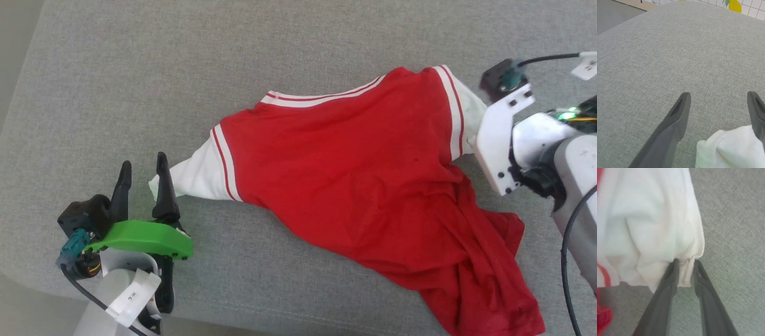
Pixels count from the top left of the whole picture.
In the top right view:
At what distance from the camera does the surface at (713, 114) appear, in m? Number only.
0.141
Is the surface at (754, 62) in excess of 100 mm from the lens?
Yes
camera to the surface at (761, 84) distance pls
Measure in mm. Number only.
162
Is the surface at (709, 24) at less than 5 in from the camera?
No
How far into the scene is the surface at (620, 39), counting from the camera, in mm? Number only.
248
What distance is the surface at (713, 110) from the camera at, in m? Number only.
0.144
